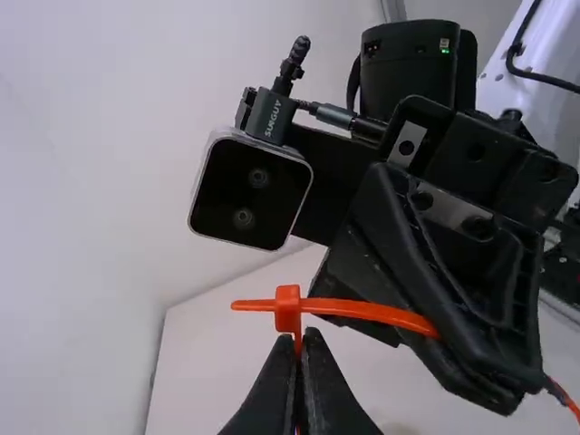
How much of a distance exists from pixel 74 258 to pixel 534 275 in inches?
30.00

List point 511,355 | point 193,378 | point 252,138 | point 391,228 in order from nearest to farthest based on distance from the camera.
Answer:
point 511,355 < point 391,228 < point 252,138 < point 193,378

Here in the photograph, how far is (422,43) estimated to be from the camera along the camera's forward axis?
0.192 metres

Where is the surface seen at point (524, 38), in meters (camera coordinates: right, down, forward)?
(0.172, -0.138, 0.266)

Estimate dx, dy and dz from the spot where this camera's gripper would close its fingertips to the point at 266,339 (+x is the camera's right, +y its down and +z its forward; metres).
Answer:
(-0.062, 0.201, 0.608)

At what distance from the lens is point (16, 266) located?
525 mm

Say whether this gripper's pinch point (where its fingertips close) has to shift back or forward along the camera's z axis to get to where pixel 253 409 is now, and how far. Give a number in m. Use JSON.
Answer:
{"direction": "back", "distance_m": 0.037}

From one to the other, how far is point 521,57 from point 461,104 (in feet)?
0.295

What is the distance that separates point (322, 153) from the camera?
155 millimetres

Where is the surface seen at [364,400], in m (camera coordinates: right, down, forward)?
(0.097, 0.261, 0.512)

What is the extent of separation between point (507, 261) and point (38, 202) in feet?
2.500

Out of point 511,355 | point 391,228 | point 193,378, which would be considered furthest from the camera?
point 193,378

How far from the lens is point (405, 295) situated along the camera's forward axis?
3.68 inches

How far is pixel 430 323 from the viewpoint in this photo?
8.2 cm

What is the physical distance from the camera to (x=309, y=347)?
80 mm

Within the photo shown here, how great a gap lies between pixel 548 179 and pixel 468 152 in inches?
1.16

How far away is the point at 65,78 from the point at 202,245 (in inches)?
18.28

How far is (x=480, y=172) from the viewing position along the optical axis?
0.135m

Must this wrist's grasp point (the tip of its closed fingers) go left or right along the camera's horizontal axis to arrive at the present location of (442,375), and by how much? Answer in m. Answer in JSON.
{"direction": "right", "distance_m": 0.030}

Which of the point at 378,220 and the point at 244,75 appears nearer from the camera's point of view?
the point at 378,220

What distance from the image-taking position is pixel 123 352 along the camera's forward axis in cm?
68.9

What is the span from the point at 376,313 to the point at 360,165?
0.279ft

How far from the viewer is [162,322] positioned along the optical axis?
3.007 ft

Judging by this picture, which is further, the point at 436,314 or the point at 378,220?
the point at 378,220

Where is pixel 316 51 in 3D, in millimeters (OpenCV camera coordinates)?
(43, -390, 808)

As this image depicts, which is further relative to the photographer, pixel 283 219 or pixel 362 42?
pixel 362 42

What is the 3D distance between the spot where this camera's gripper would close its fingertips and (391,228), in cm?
4.4
